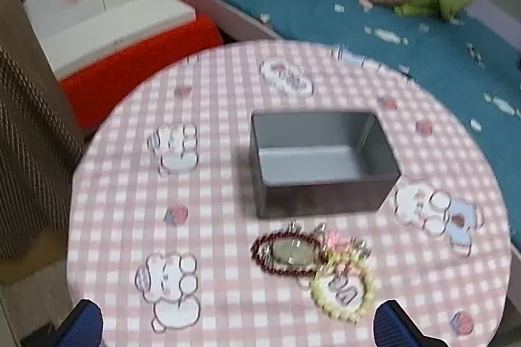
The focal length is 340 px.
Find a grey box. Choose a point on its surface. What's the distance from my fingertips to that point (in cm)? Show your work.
Where the fingertips would meet: pixel (238, 296), depth ≈ 13.1 cm
Grey box: pixel (313, 160), depth ≈ 39.8 cm
Forward = object depth - fingertip depth = 39.8 - 13.1 = 26.7 cm
Right of the fingertips ≈ 8.9 cm
Down from the fingertips ≈ -9.1 cm
Straight-line distance = √(forward² + right² + down²) = √(26.7² + 8.9² + (-9.1)²) = 29.6 cm
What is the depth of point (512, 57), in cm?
110.0
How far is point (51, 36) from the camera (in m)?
1.129
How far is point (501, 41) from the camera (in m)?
1.169
